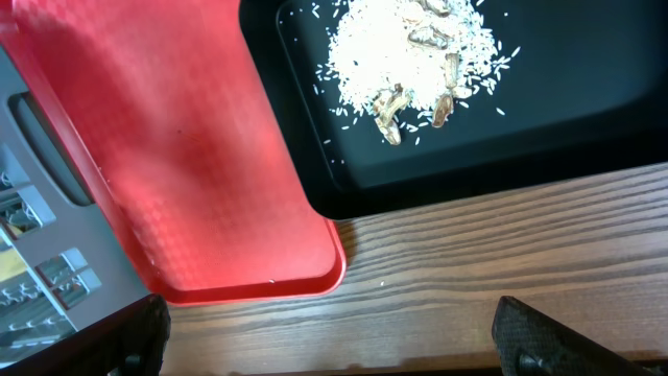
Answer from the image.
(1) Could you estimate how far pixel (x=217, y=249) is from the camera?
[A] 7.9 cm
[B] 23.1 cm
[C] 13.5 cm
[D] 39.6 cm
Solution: [D]
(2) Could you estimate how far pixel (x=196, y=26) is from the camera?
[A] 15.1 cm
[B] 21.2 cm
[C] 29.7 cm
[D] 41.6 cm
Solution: [C]
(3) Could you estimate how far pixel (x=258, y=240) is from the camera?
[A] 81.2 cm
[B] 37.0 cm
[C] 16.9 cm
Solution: [B]
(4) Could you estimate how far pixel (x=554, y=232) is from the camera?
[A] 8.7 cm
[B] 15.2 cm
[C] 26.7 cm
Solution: [C]
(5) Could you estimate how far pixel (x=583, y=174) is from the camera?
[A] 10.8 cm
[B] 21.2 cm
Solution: [B]
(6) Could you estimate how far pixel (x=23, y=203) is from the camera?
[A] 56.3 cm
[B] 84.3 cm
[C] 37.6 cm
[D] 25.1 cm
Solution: [C]
